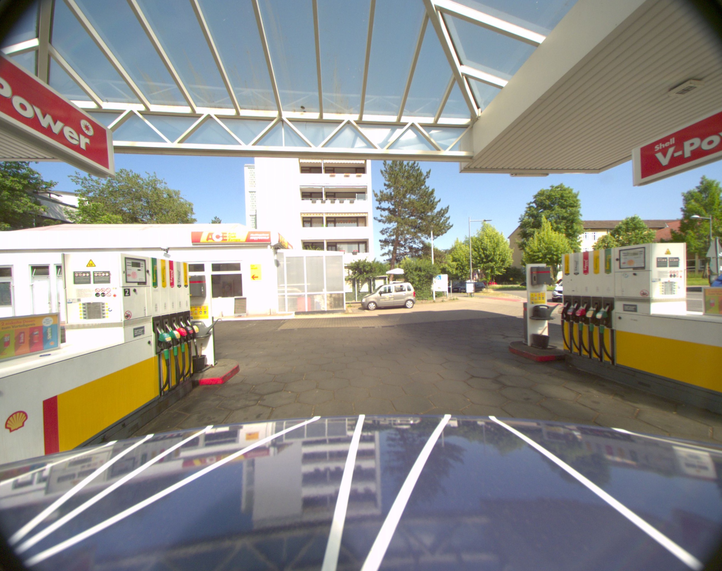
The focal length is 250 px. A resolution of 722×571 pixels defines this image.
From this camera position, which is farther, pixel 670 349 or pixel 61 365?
pixel 670 349

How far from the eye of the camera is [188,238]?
12.4m

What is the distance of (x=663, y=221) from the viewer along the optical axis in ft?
212

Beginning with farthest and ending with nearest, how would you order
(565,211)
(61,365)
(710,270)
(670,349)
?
(565,211) → (710,270) → (670,349) → (61,365)

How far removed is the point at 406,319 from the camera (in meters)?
11.7

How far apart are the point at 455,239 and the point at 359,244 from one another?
32786 millimetres

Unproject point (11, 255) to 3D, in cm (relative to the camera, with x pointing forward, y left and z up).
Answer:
(1178, 1632, 151)

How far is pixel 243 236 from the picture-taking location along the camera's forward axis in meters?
12.6

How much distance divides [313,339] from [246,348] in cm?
196

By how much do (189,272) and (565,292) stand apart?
15629 millimetres

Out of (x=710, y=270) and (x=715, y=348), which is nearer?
(x=715, y=348)

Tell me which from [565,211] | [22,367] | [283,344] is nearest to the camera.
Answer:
[22,367]

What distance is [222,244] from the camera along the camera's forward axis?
1248cm

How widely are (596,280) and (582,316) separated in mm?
631

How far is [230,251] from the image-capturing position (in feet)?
42.1

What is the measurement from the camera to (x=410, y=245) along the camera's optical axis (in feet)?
103

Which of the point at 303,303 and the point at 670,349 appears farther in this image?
the point at 303,303

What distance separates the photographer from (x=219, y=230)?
45.9 feet

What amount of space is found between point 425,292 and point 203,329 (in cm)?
1631

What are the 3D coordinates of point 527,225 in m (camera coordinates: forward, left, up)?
(55.02, -35.75, 13.69)

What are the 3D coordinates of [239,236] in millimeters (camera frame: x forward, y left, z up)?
(12549, 6099, 2560)

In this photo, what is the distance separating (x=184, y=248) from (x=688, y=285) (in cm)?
1590

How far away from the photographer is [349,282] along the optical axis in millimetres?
18485
